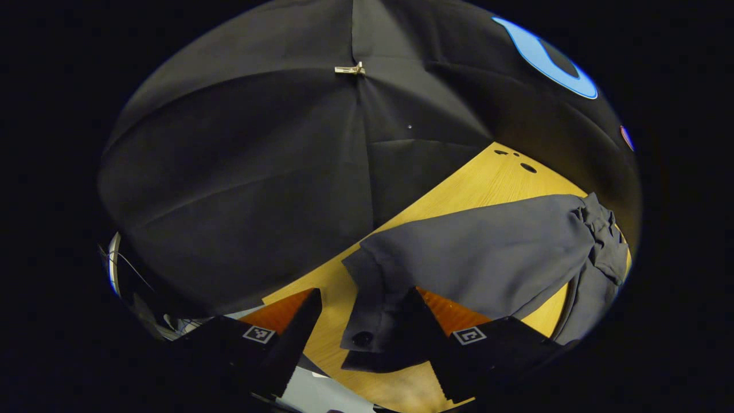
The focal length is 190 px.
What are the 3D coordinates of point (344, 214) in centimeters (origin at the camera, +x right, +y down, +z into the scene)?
(-7.6, 1.4, 60.2)

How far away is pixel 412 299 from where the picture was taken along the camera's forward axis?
0.459ft

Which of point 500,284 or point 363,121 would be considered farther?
point 363,121

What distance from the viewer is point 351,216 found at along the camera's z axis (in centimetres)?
61.7

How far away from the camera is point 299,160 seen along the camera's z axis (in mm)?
460

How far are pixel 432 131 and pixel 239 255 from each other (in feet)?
2.603

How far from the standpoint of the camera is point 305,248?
601mm

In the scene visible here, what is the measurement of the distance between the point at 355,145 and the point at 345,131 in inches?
2.29

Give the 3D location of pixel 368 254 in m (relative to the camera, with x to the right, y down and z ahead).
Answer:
(0.001, 0.056, 0.200)

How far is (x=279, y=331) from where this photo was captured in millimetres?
75

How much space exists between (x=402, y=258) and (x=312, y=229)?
1.469ft

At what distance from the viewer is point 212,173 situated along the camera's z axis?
33.8 centimetres

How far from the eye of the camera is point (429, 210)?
267 millimetres

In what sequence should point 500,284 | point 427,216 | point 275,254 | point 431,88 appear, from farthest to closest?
point 275,254
point 431,88
point 427,216
point 500,284

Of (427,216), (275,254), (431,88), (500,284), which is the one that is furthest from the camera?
(275,254)

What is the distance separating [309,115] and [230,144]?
0.226m

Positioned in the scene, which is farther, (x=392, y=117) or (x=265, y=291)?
(x=265, y=291)

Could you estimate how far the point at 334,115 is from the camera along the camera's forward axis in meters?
0.444

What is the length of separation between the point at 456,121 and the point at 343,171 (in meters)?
0.416

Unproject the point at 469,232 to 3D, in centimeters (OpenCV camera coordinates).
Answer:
(12.9, 3.1, 20.4)

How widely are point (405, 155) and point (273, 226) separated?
19.29 inches

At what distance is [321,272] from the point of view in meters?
0.201

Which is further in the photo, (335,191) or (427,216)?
(335,191)
